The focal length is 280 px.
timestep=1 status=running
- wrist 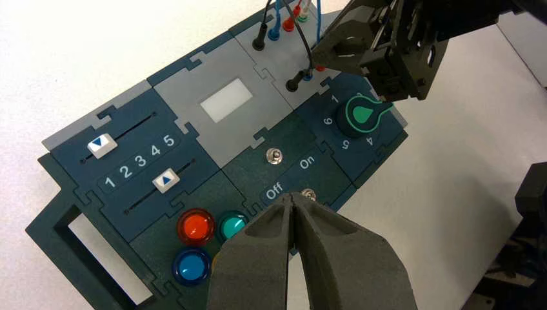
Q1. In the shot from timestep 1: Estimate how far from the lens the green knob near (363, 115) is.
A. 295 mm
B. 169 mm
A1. A

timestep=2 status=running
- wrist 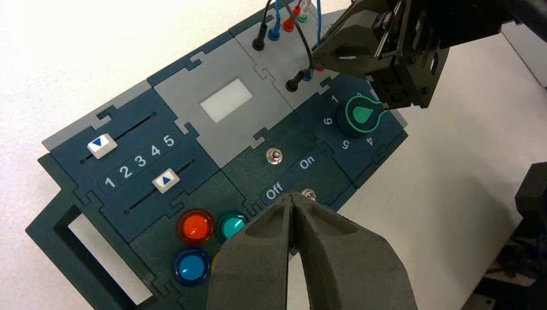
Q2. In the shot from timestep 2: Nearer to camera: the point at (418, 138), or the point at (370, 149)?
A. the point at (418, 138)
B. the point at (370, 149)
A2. B

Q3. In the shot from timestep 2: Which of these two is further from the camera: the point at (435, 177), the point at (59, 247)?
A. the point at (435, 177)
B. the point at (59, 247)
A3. A

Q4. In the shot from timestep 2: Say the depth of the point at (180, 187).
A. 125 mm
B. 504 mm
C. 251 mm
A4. C

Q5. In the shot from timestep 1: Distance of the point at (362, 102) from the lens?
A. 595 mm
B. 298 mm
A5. B

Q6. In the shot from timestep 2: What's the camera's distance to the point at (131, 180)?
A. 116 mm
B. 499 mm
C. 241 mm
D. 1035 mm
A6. C

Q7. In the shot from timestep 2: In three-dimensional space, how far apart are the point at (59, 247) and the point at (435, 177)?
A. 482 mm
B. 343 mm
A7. A

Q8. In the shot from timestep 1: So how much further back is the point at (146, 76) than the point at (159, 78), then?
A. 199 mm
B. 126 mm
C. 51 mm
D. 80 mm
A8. D

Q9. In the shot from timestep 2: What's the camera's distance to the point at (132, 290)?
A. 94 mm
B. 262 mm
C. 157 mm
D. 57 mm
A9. B

